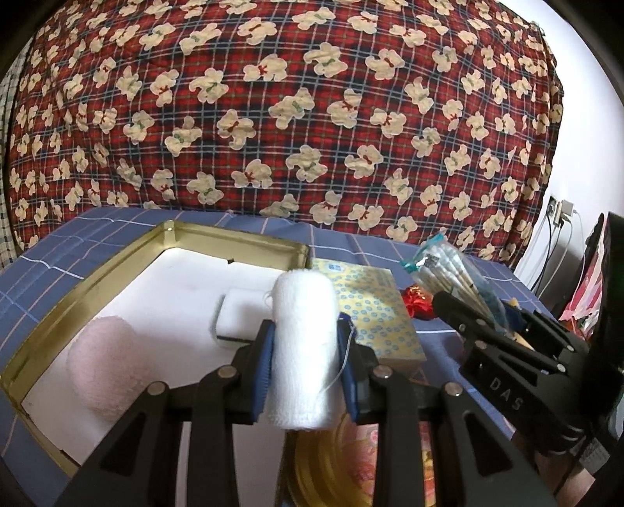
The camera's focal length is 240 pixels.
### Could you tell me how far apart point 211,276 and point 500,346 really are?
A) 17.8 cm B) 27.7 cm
B

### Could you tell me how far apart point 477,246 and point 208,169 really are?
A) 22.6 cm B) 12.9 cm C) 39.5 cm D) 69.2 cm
D

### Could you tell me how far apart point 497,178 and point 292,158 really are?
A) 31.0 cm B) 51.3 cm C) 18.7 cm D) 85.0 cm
B

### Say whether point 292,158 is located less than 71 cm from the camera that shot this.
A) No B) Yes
B

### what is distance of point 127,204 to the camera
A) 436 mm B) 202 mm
A

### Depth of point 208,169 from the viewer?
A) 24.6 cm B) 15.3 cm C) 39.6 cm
C

